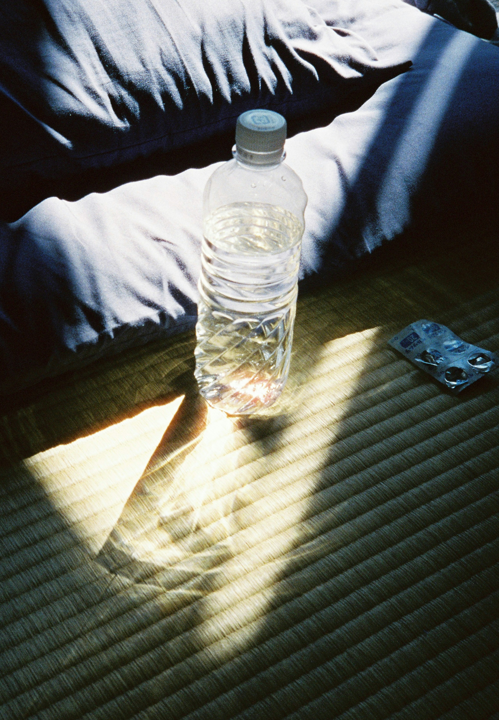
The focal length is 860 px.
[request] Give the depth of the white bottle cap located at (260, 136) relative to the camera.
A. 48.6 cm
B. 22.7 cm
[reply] A. 48.6 cm
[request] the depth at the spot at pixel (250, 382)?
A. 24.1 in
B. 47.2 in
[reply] A. 24.1 in
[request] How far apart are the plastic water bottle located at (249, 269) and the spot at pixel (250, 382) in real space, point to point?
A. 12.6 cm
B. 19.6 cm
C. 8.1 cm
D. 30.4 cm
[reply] C. 8.1 cm
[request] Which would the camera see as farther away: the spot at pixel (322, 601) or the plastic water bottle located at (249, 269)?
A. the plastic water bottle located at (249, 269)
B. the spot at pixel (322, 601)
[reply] A. the plastic water bottle located at (249, 269)
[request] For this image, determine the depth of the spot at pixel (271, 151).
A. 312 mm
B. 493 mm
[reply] B. 493 mm
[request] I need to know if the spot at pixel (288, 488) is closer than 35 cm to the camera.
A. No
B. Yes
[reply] A. No
